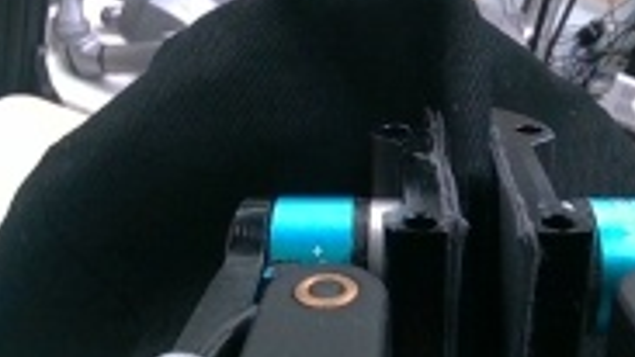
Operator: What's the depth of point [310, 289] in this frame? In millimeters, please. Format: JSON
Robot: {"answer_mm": 73}
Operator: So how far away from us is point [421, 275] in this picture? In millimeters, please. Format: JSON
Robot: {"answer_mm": 84}
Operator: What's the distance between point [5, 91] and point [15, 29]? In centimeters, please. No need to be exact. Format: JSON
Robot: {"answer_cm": 12}
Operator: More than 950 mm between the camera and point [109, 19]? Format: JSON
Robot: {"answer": true}
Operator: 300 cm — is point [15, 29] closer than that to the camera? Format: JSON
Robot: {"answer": true}
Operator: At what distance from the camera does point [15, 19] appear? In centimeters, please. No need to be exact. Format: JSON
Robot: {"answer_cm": 132}
